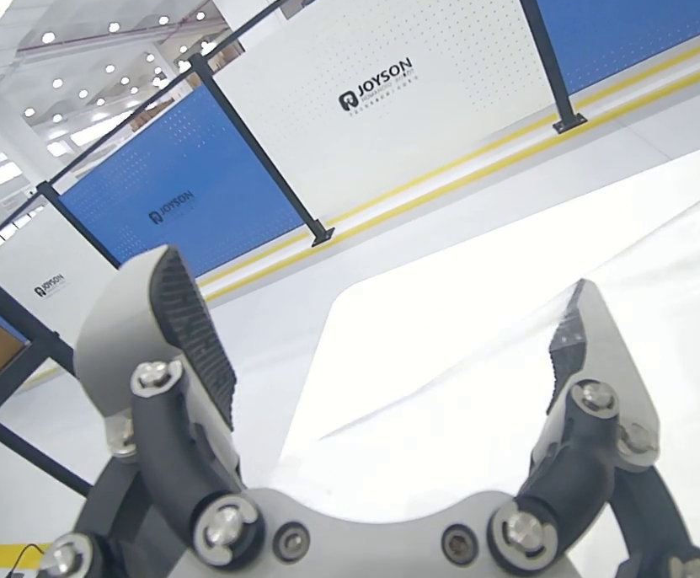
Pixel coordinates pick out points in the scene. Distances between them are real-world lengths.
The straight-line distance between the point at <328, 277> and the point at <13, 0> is 4.75 m.
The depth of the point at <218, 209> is 2.38 m.
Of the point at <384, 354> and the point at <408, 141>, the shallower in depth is the point at <384, 354>.
